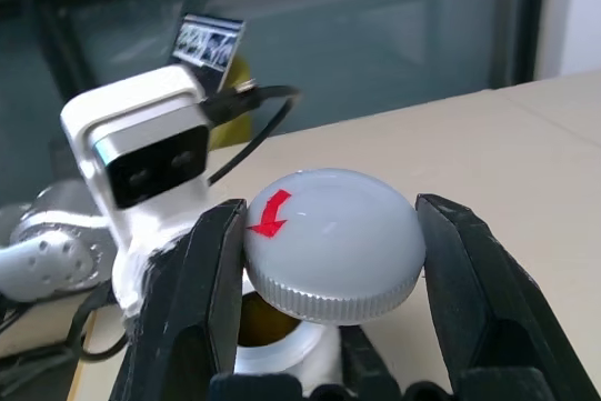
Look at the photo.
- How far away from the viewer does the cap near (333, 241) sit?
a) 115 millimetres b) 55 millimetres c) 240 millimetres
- a
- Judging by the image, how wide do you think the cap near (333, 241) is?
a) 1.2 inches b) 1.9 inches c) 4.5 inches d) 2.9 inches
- b
